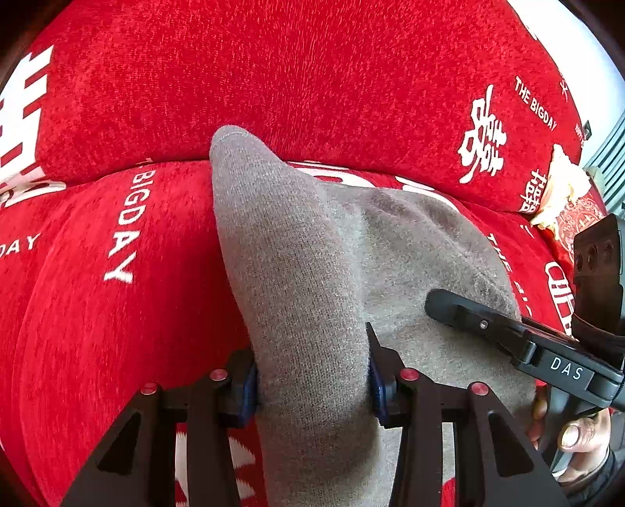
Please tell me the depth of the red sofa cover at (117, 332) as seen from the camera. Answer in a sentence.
Relative to the camera, the red sofa cover at (117, 332) sits at a depth of 13.6 centimetres.
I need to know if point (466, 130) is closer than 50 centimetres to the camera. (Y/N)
Y
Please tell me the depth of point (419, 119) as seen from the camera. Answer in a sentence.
Point (419, 119) lies at roughly 27.3 centimetres from the camera.
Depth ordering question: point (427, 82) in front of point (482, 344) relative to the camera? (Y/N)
N
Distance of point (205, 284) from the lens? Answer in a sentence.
The picture puts point (205, 284) at a depth of 18.0 centimetres.
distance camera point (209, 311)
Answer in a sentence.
The depth at point (209, 311) is 16.7 centimetres.
